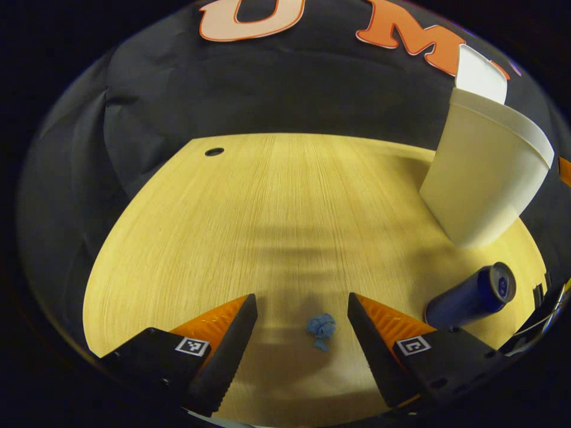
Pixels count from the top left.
depth of point (454, 236)
Answer in a sentence. That's 210mm.
Depth of point (208, 101) from the viewer? Answer in a sentence. It's 379mm away.
Distance of point (259, 197) from the lens? Answer in a sentence. That's 288mm.
Depth to point (415, 229), please. Answer in a sentence. The camera is 239mm from point (415, 229).
Looking at this photo, what's the depth of point (307, 208)? Tell me briefly. Roughly 272mm from the viewpoint.
